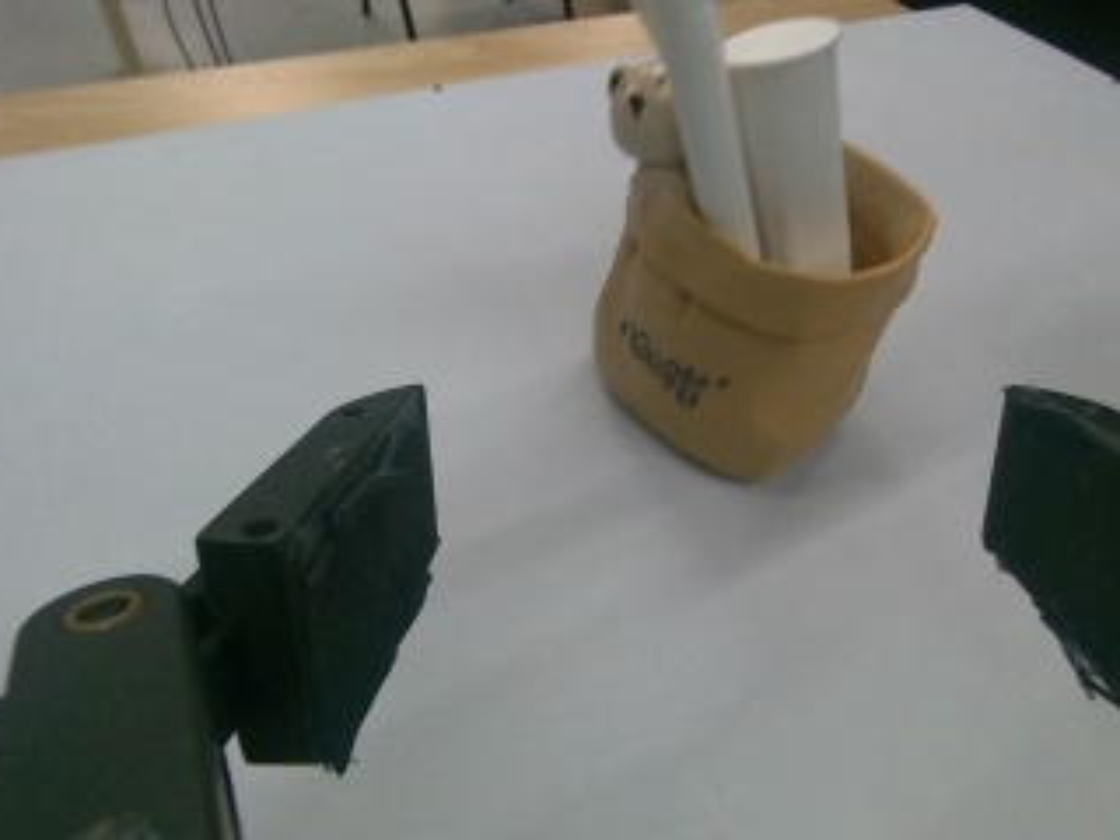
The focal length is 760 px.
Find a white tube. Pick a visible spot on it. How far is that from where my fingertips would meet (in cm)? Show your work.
Where the fingertips would meet: pixel (701, 433), depth ≈ 11.2 cm
White tube: pixel (778, 54), depth ≈ 16.2 cm
Ahead = object depth - fingertip depth = 16.2 - 11.2 = 5.0 cm
Right of the fingertips ≈ 2.1 cm
Down from the fingertips ≈ -8.0 cm
Total distance = √(ahead² + right² + down²) = √(5.0² + 2.1² + (-8.0)²) = 9.7 cm
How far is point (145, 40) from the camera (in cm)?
154.5
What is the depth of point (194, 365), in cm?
23.6
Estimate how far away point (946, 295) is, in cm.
30.3
